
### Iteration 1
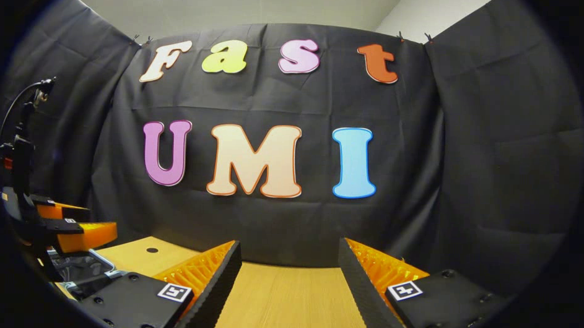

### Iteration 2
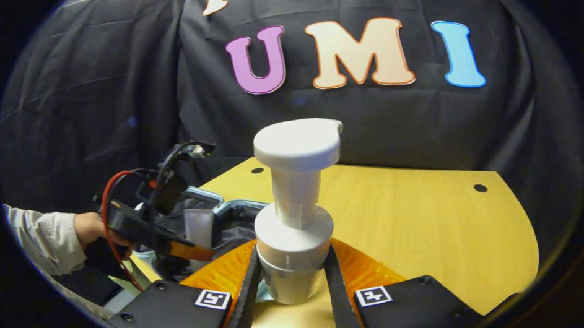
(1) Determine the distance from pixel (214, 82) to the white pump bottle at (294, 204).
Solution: 94.7 cm
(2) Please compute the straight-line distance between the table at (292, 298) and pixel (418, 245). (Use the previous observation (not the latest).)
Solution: ~62.4 cm
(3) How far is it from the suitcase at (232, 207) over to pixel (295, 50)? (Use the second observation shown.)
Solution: The distance is about 65.8 cm.
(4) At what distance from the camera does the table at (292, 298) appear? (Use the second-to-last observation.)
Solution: The camera is 49.4 cm from the table at (292, 298).
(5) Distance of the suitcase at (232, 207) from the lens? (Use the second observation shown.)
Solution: 49.4 cm, roughly.
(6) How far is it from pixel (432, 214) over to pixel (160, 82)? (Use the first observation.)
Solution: Somewhere around 153.1 cm.
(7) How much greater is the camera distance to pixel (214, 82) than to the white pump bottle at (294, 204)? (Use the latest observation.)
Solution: Roughly 73.7 cm.
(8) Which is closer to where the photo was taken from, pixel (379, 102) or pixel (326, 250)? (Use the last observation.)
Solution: Pixel (326, 250) is nearer.
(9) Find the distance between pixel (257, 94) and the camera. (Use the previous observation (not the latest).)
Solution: Pixel (257, 94) sits about 79.1 cm away.
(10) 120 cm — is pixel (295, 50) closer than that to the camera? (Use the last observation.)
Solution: Yep
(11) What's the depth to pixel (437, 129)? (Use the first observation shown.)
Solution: 74.4 cm from the camera.
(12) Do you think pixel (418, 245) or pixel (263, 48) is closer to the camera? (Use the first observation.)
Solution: Pretty sure it's pixel (418, 245).
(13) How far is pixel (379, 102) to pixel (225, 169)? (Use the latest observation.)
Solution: About 83.8 cm.
